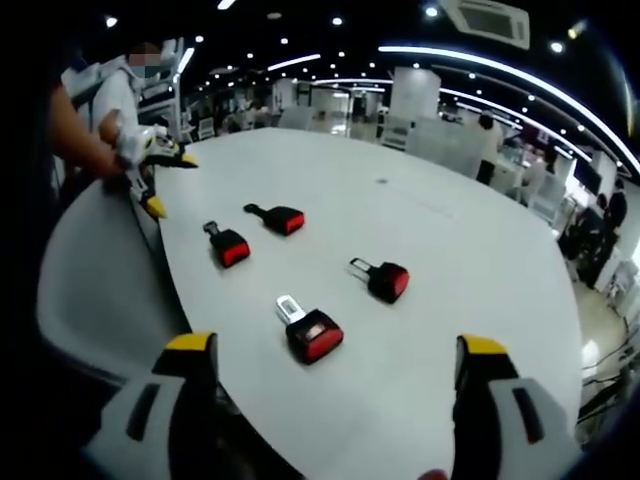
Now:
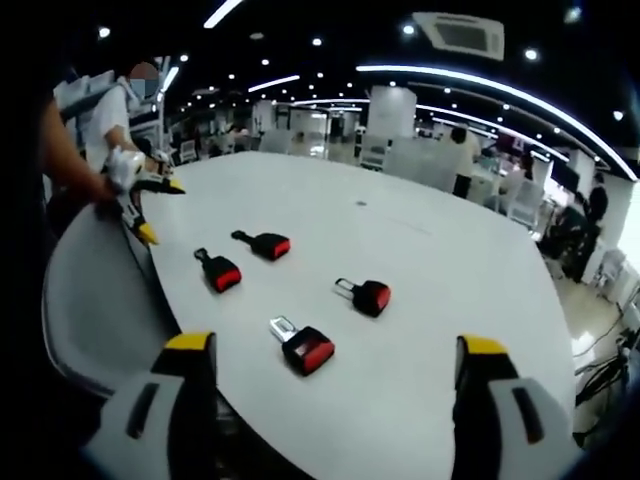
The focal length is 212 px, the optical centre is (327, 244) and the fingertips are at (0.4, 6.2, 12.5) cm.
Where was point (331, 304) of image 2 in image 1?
[344, 285]
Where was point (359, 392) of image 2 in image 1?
[366, 386]
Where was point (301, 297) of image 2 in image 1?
[313, 275]
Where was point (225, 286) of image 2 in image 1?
[232, 261]
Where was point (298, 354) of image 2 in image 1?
[302, 340]
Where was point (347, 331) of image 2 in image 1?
[359, 316]
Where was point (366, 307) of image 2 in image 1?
[382, 291]
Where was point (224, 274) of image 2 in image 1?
[232, 248]
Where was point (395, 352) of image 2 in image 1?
[408, 343]
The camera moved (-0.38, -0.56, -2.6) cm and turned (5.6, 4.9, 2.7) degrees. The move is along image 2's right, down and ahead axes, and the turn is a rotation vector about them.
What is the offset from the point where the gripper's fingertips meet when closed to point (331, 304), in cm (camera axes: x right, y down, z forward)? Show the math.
Match in image 1: (344, 285)
Lens distortion: small
Corrected for the turn = (344, 285) rotated by (-5.6, -4.9, -2.7) degrees = (328, 306)
Disparity in x = 328 − 331 = -3 px, too small to triangulate
Estimated depth ≈ 31.3 cm
Right of the camera ≈ 0.6 cm
Down from the camera ≈ 9.2 cm
From the fingertips = (right, down, depth) − fingertips = (0.6, 9.2, 31.3) − (0.4, 6.2, 12.5) = (0.2, 3.0, 18.8) cm
Would closing now pinch that exact spot? no
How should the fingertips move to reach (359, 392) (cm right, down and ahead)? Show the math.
Match in image 1: (366, 386)
Lens distortion: too large to triangulate
Estimated depth ≈ 19.4 cm
Right of the camera ≈ 3.6 cm
Down from the camera ≈ 16.7 cm
From the fingertips = (right, down, depth) − fingertips = (3.6, 16.7, 19.4) − (0.4, 6.2, 12.5) = (3.2, 10.5, 6.9) cm
Would closing now pinch that exact spot? no
